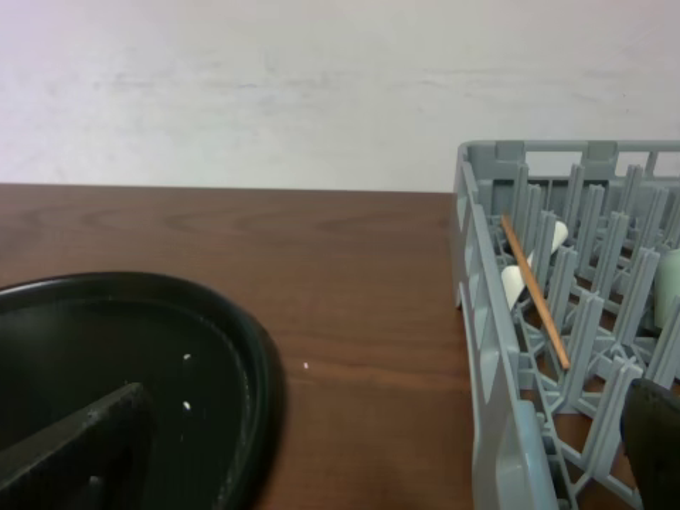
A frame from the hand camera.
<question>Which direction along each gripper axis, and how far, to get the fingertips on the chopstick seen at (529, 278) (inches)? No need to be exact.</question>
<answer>4 to the right, 4 down, 10 forward</answer>
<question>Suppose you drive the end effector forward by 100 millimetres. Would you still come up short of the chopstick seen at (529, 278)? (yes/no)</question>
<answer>yes</answer>
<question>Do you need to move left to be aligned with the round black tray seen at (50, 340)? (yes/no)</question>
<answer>yes</answer>
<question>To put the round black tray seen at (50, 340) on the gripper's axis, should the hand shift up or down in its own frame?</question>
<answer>down</answer>
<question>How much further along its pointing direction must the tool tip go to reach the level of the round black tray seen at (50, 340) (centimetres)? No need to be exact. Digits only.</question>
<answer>23</answer>
